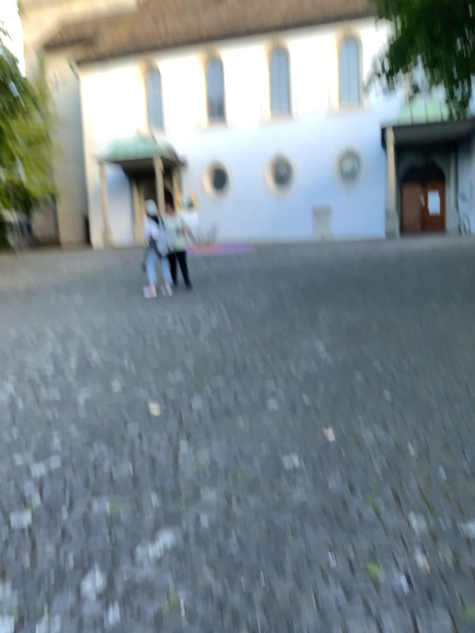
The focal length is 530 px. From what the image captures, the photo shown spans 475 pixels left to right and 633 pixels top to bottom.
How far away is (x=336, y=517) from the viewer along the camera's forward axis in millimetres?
2320

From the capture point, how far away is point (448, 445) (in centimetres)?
293

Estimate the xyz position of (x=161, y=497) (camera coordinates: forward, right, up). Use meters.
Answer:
(2.62, -0.37, -0.93)

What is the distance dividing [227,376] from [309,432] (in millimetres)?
1428

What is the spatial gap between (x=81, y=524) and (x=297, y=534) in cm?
98

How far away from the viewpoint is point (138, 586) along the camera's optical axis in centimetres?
197

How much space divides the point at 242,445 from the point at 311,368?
1.64 meters

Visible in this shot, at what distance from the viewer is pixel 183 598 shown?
1.89 metres

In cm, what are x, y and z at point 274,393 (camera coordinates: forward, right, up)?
(409, 29, -64)

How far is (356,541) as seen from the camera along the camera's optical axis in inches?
83.8

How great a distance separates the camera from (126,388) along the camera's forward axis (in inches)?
175

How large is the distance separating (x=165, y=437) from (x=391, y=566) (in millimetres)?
1739

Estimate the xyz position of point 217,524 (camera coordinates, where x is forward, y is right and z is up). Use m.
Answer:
(2.34, -0.08, -0.95)

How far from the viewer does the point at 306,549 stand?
2.11 m

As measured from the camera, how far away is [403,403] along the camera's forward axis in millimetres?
3662

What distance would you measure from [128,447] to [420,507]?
1.73m

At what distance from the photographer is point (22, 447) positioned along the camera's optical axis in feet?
11.1
